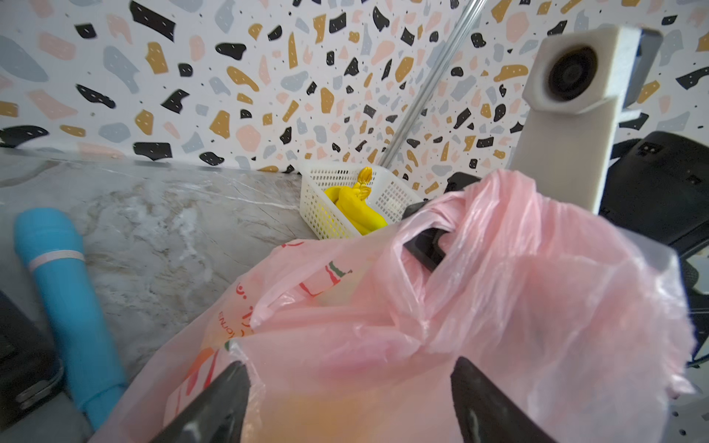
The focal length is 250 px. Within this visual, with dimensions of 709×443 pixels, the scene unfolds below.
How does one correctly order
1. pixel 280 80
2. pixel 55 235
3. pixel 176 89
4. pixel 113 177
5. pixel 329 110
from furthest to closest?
pixel 329 110 > pixel 280 80 > pixel 176 89 > pixel 113 177 > pixel 55 235

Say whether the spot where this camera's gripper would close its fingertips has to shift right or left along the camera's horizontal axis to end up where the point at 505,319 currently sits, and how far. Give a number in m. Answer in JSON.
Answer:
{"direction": "right", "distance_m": 0.054}

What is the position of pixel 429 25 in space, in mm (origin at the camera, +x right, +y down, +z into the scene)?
(208, -502, 649)

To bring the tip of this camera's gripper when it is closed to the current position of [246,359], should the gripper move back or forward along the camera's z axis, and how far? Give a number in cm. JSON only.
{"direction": "forward", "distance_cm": 2.5}

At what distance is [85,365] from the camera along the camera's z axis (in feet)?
0.66

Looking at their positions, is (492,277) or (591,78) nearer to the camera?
(492,277)

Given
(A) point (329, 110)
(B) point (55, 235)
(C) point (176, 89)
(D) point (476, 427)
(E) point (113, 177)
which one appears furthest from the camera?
(A) point (329, 110)

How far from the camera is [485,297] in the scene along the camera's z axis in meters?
0.09

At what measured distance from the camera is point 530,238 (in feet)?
0.30

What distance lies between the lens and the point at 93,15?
0.32 meters

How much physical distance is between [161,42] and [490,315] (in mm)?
523

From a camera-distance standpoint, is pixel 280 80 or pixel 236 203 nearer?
pixel 236 203

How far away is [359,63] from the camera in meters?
0.60

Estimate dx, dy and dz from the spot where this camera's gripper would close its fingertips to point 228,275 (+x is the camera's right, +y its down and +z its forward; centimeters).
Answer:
(-17.2, 1.0, 25.6)

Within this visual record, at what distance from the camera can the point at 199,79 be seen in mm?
429

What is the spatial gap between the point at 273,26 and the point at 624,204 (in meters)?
0.54

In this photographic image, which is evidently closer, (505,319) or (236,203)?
(505,319)

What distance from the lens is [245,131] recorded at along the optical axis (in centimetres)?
53.8

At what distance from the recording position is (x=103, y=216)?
1.060 feet

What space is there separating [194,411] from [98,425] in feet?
0.70

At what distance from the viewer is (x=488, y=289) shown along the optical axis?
0.291ft

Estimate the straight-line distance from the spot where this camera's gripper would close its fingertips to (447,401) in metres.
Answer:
0.04

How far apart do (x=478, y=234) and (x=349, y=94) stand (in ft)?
2.10

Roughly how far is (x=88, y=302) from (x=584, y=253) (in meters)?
0.36

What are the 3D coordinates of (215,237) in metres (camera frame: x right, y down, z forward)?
(-0.210, 0.011, 0.386)

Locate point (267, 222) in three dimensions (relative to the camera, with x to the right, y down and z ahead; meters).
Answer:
(-0.156, -0.013, 0.469)

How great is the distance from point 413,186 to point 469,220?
31.12 inches
